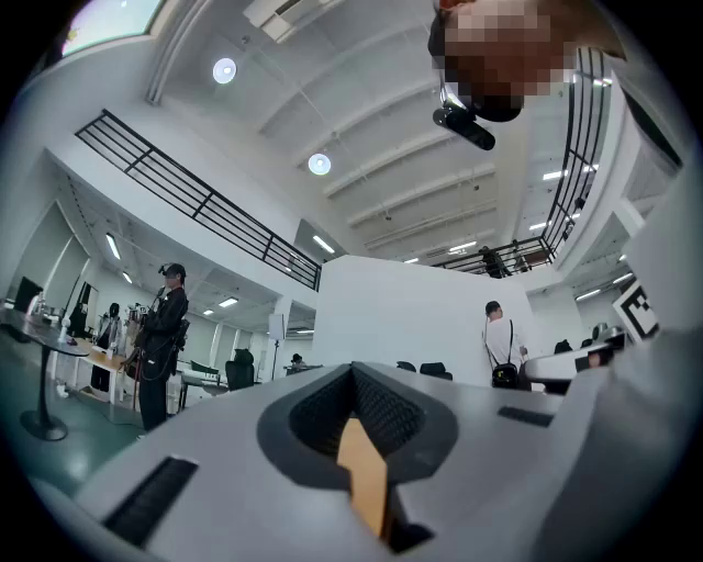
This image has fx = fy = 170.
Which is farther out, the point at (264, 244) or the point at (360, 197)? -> point at (360, 197)
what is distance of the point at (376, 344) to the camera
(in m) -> 2.92
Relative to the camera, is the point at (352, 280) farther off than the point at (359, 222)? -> no
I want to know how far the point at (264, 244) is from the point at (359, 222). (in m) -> 4.00
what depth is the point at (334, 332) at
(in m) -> 3.52
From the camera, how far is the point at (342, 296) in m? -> 3.76
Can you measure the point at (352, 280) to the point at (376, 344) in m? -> 1.53
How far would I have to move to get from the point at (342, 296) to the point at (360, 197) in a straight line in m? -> 3.69
